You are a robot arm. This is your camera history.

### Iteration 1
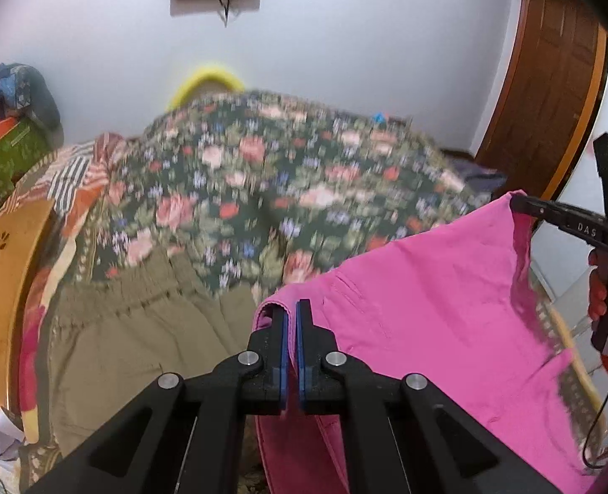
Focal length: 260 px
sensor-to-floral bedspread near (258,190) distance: 14 in

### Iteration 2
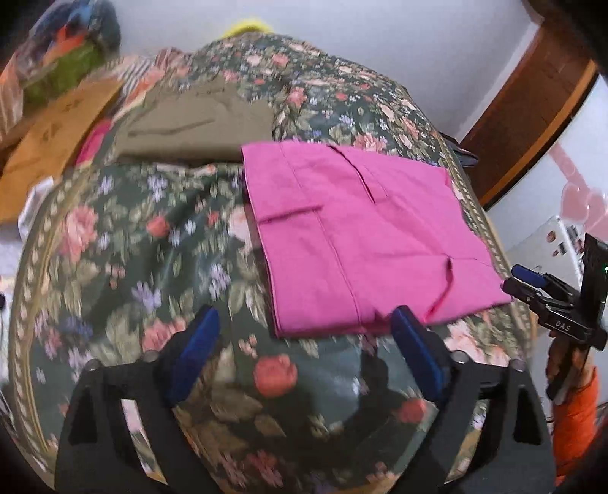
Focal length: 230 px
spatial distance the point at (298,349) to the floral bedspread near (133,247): 6 in

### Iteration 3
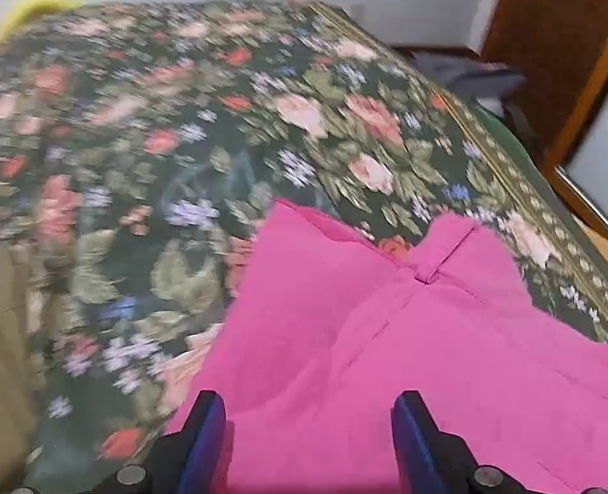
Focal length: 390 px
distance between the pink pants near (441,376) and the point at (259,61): 13 in
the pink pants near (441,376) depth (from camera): 6 in
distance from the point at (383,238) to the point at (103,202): 7 in
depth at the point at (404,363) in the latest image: 6 in
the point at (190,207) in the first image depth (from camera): 13 in
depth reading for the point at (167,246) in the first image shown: 12 in
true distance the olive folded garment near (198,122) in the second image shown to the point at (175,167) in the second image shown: 3 in
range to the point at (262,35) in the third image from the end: 36 in
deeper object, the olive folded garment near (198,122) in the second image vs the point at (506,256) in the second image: The point at (506,256) in the second image
